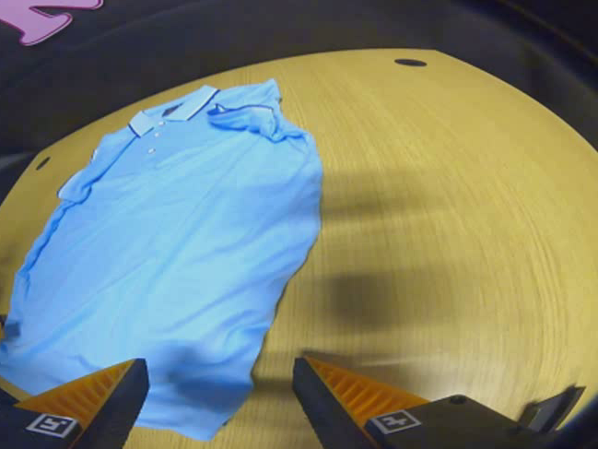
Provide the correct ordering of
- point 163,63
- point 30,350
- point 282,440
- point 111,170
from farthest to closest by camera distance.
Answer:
point 163,63 → point 111,170 → point 30,350 → point 282,440

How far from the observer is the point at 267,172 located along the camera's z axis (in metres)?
0.276

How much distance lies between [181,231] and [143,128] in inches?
12.12

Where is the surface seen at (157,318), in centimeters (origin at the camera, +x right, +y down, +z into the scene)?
(-11.5, 8.8, 19.8)

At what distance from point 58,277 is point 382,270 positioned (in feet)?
1.174

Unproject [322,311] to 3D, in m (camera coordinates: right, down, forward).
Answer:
(0.020, 0.068, 0.191)

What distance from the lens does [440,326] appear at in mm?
170

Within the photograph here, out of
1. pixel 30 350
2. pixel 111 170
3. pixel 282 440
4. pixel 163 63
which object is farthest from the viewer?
pixel 163 63

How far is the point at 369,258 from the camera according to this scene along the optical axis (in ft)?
0.688

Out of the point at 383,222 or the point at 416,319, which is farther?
the point at 383,222

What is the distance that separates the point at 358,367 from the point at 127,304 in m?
0.208

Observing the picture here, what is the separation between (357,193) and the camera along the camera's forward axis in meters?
0.247

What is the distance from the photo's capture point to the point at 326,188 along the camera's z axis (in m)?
0.254

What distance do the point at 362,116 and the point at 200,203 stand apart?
9.16 inches

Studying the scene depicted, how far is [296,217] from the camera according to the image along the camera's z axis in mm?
238

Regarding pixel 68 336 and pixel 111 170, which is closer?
pixel 68 336

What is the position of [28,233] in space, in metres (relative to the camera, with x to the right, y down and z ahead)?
(-0.485, -0.005, 0.327)

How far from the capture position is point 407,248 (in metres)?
0.210

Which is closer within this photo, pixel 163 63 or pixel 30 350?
pixel 30 350

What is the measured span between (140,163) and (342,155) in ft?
0.904

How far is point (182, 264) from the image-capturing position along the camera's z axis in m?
0.226

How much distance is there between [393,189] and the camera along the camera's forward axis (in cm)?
24.4

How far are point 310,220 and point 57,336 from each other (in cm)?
29.9
